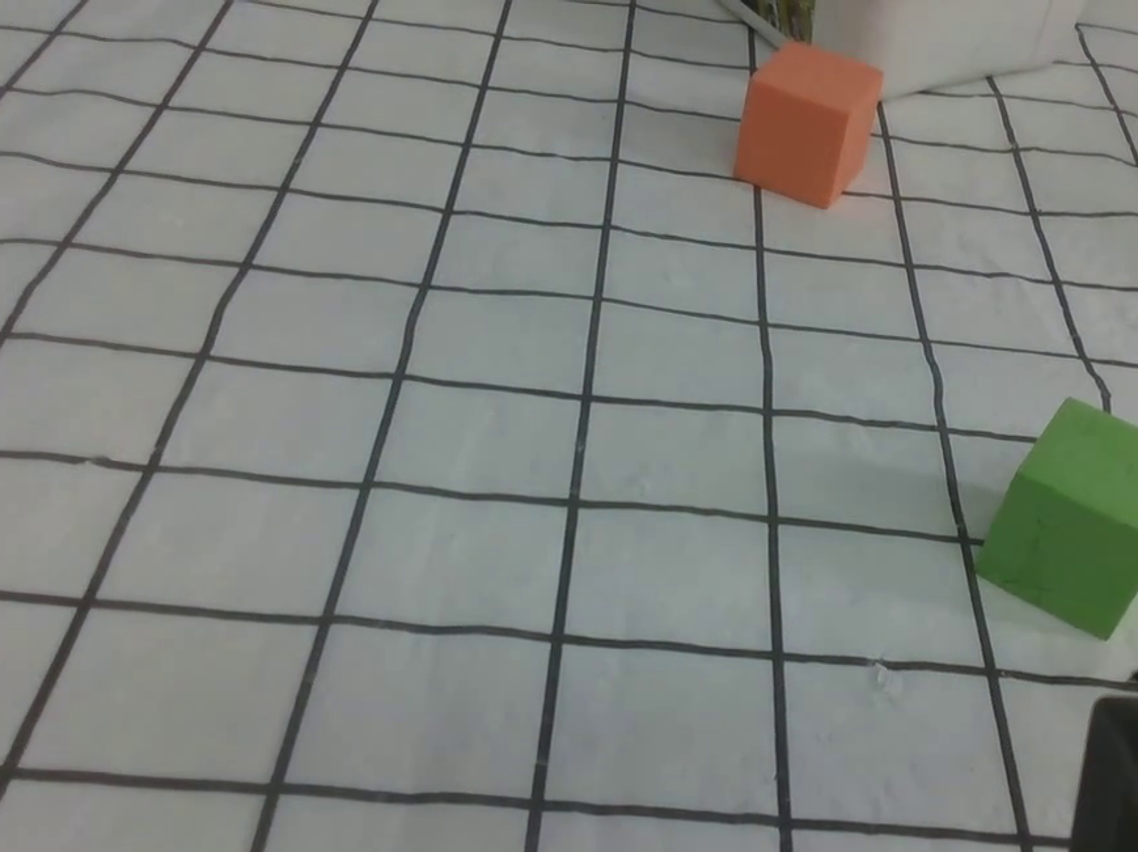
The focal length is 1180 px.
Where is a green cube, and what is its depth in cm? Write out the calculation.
Position in the image: (1088, 516)
Opposite edges: (1041, 609), (1133, 424)
Size in pixels = √((1133 - 1041)² + (609 - 424)²) = 207 px
True size ≈ 5.0 cm
Distance from the camera = focal length × true size / size in pixels = 1180 × 5.0 / 207 = 28.5 cm
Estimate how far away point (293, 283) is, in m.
0.328
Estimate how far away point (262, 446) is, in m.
0.282
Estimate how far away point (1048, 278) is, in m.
0.384
